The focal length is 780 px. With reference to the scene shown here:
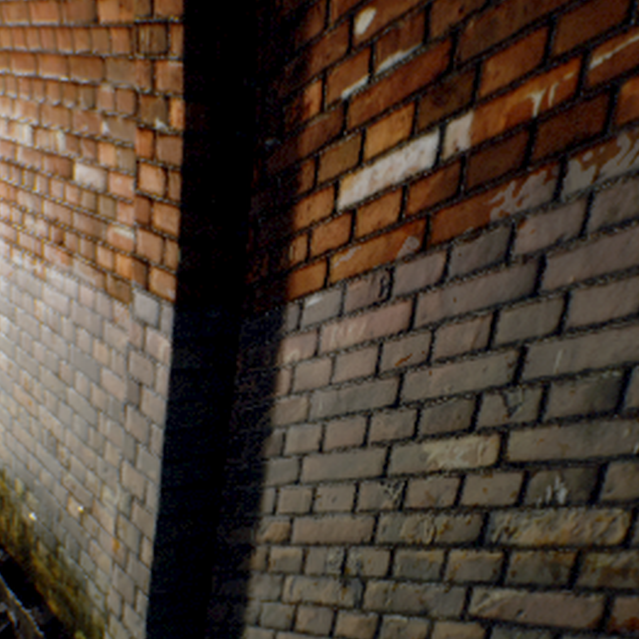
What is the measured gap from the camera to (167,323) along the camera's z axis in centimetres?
222

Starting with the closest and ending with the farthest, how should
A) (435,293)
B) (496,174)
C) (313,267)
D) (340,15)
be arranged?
(496,174)
(435,293)
(340,15)
(313,267)

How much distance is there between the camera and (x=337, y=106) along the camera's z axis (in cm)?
194

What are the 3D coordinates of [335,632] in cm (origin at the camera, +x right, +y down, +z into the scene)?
(5, 84, 202)

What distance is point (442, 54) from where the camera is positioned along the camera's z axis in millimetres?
1685

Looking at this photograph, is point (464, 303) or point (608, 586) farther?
point (464, 303)

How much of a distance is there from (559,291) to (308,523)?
3.28 feet

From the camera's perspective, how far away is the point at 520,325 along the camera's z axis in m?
1.56

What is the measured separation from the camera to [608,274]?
4.62 ft

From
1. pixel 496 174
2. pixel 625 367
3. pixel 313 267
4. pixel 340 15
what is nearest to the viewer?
pixel 625 367

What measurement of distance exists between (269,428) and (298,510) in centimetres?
25

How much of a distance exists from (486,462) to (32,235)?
103 inches

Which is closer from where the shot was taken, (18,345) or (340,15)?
(340,15)

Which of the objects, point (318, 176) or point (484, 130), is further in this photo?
point (318, 176)

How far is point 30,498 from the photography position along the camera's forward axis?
3758 mm

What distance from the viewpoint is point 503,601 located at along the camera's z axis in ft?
5.23

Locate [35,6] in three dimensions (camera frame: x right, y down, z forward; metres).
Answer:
(-1.07, -1.17, 3.18)

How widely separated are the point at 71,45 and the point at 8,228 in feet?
3.73

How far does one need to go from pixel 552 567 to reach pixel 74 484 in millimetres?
2387

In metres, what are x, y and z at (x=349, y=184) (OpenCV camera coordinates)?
(0.08, -0.32, 1.93)

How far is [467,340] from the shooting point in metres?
1.67

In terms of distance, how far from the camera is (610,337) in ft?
4.61

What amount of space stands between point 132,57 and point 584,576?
2105 mm
